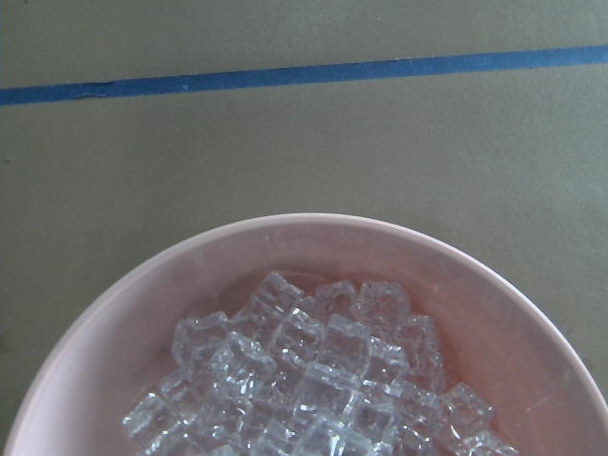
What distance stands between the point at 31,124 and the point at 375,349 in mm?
226

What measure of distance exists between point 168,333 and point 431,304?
4.53 inches

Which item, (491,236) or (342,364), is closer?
(342,364)

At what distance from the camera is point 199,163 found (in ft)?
0.852

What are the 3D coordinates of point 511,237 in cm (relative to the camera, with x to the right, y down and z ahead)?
(11.3, 0.5, 25.3)

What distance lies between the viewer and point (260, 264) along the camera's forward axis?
19.0 centimetres

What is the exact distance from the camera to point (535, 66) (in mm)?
263

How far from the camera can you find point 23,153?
0.261 m

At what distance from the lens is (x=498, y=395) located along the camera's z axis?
19.9 centimetres

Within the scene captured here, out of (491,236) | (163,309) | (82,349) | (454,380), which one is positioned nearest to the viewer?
(82,349)

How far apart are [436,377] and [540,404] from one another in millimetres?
46

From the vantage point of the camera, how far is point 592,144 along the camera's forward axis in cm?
25.8

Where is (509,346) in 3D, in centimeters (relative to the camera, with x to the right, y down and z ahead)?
(7.6, 4.4, 17.1)

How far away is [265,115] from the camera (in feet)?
0.860

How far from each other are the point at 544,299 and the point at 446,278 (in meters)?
0.112

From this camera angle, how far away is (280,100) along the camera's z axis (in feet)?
0.863

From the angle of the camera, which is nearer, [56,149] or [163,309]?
[163,309]

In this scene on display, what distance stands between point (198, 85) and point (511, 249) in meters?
0.197

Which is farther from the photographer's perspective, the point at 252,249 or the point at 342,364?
the point at 342,364

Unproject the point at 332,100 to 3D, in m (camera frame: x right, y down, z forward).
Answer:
(0.016, -0.072, 0.262)

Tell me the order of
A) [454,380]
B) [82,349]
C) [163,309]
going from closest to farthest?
[82,349]
[163,309]
[454,380]

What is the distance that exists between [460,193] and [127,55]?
20.5cm

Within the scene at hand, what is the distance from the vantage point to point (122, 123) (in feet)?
0.862
